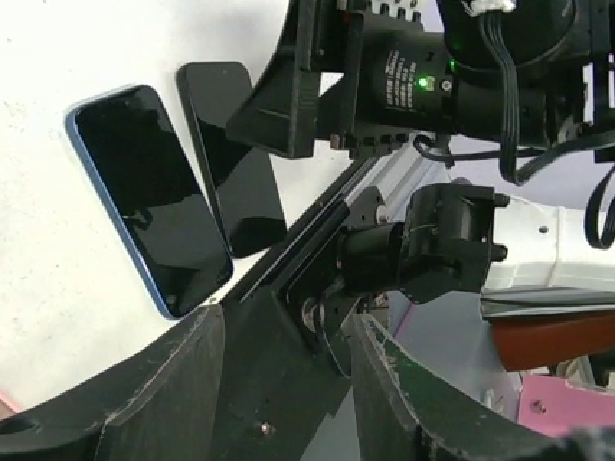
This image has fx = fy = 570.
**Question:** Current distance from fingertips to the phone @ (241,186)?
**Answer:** 29.8 cm

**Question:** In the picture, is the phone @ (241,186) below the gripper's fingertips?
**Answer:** no

